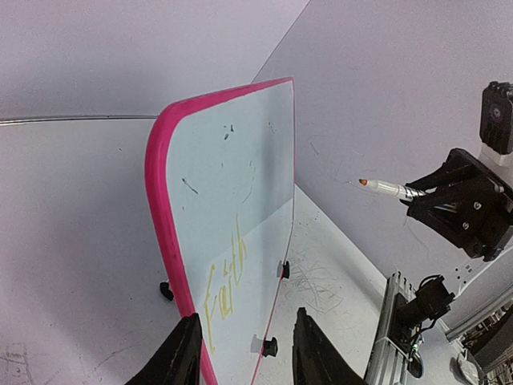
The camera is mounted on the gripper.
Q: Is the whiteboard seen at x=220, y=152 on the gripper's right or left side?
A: Left.
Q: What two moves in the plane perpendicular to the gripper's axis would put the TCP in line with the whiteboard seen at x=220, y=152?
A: Left: 2 centimetres and up: 4 centimetres.
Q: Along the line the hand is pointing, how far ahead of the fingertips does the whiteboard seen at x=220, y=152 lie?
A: 7 centimetres.
